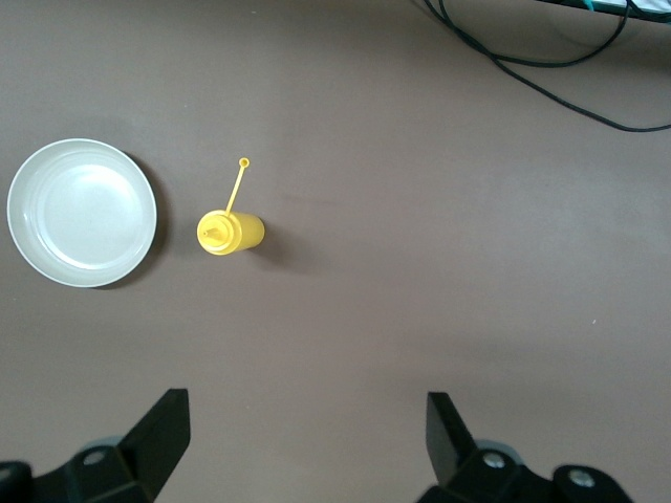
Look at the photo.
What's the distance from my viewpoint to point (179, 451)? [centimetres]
Approximately 14.2 cm.
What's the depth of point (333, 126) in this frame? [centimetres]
The depth is 55.5 cm.
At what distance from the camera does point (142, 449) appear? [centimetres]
About 11.4 cm from the camera.
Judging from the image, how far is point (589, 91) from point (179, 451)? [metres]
Around 0.647 m.
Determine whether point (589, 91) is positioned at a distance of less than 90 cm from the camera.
yes
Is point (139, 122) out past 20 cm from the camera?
yes
